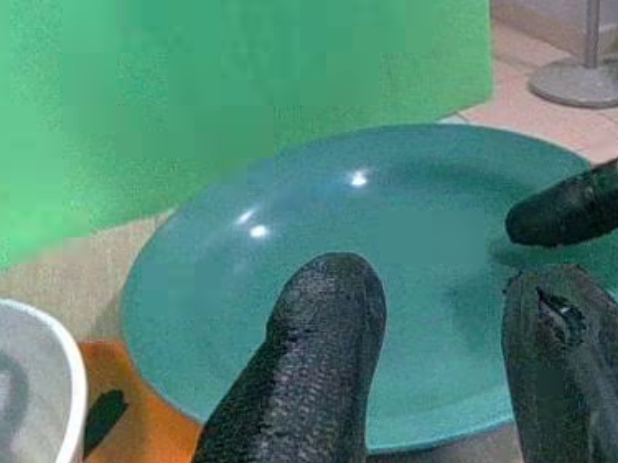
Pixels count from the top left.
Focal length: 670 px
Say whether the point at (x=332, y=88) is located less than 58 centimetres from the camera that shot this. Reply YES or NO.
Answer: YES.
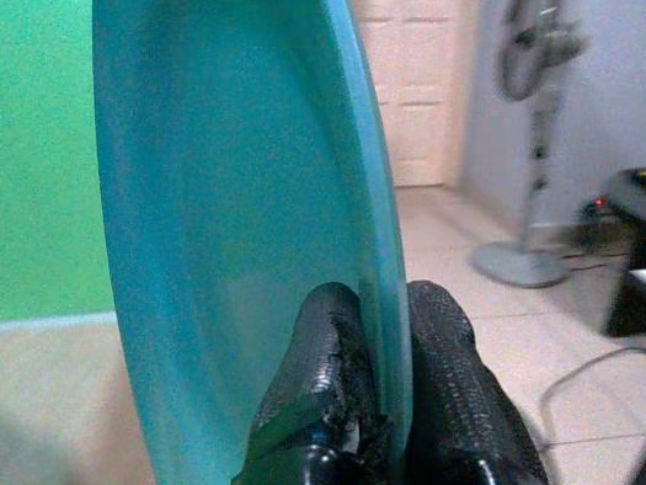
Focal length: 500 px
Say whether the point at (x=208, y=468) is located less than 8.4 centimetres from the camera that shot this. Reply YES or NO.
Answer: NO.
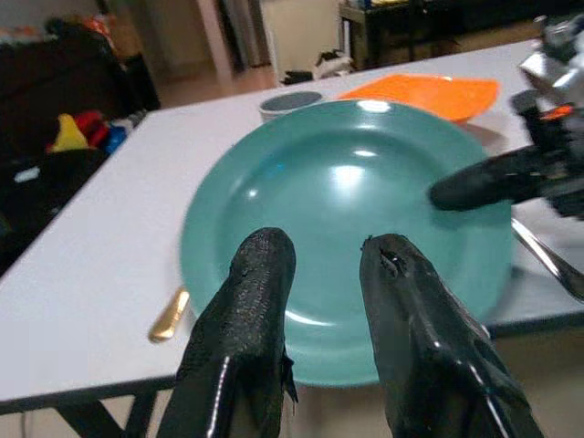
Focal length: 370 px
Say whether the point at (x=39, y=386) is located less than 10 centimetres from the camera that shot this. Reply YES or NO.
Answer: NO.
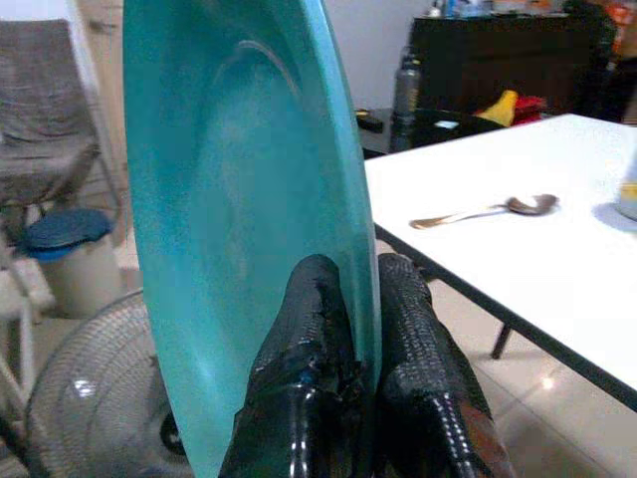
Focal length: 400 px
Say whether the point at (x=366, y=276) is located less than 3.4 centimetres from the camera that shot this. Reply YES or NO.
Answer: NO.
